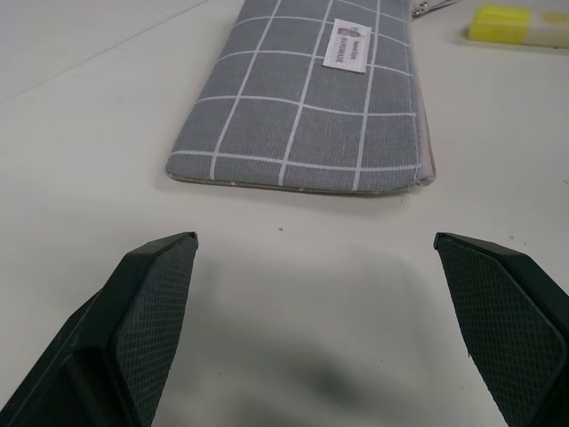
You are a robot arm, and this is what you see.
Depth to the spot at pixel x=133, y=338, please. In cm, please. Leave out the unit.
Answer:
6.3
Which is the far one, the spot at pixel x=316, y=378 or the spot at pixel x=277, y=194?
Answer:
spot at pixel x=277, y=194
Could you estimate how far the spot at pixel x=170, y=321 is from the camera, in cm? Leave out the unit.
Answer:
7.9
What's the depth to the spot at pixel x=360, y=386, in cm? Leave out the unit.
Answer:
11.0
